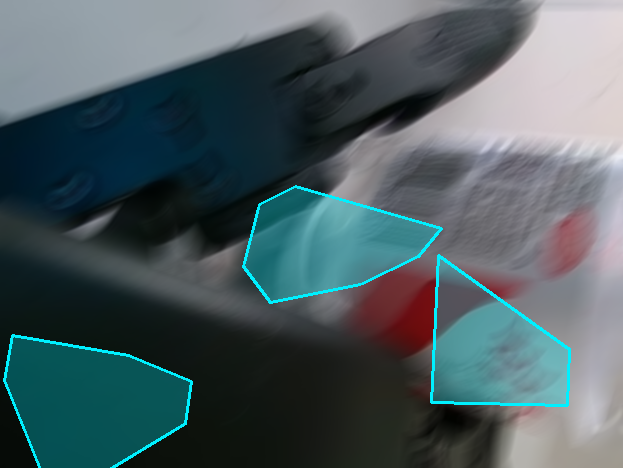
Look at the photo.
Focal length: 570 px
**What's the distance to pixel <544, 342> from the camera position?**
86 millimetres.

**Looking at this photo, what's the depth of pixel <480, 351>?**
93 millimetres.

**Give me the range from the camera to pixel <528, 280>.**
85 millimetres.

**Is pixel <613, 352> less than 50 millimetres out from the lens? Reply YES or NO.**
NO.

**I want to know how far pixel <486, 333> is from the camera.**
91 millimetres.

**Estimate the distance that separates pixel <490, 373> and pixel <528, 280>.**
19 millimetres.

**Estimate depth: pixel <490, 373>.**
94 millimetres.

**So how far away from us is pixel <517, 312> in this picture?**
86 millimetres.

